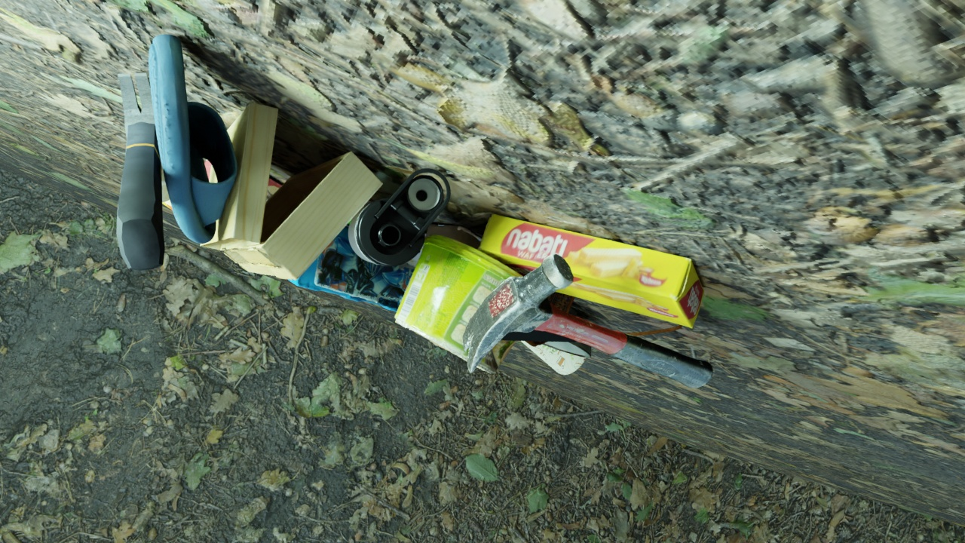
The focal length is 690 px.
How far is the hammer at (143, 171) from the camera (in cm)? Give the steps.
Edges: (141, 73), (139, 269)
True span across the view ≈ 16.9 cm
Apparent span = √((141 - 139)² + (269 - 73)²) = 196 px
Distance from the camera = focal length × true span / apparent span = 690 × 16.9 / 196 = 59.5 cm
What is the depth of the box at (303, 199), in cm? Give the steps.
Edges: (228, 129), (363, 206)
True span across the view ≈ 16.2 cm
Apparent span = √((363 - 228)² + (206 - 129)²) = 155 px
Distance from the camera = focal length × true span / apparent span = 690 × 16.2 / 155 = 72.1 cm
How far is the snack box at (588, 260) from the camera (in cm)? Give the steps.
Edges: (481, 239), (702, 297)
True span across the view ≈ 21.8 cm
Apparent span = √((702 - 481)² + (297 - 239)²) = 228 px
Distance from the camera = focal length × true span / apparent span = 690 × 21.8 / 228 = 66.0 cm
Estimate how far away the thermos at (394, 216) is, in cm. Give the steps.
Edges: (352, 249), (449, 184)
True span across the view ≈ 12.0 cm
Apparent span = √((449 - 352)² + (249 - 184)²) = 117 px
Distance from the camera = focal length × true span / apparent span = 690 × 12.0 / 117 = 70.8 cm
